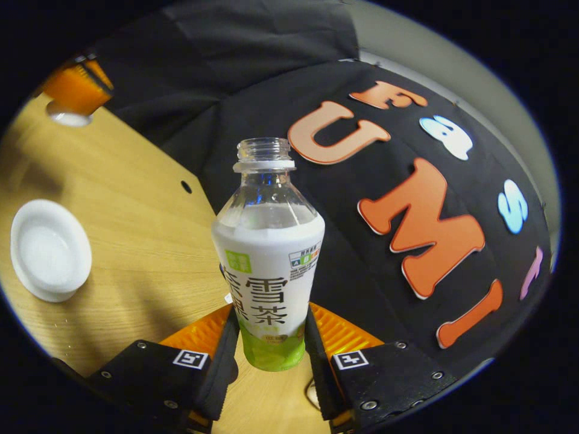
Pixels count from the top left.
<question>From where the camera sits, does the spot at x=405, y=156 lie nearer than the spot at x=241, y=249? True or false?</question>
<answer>False.</answer>
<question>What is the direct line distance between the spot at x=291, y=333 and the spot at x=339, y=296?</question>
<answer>0.378 meters.</answer>
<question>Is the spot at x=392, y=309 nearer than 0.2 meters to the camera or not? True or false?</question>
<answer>False.</answer>
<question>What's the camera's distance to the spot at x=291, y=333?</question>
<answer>0.101 meters.</answer>
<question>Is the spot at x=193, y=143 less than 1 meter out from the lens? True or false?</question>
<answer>True.</answer>
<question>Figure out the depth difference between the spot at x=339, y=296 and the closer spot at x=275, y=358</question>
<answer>0.324 meters.</answer>
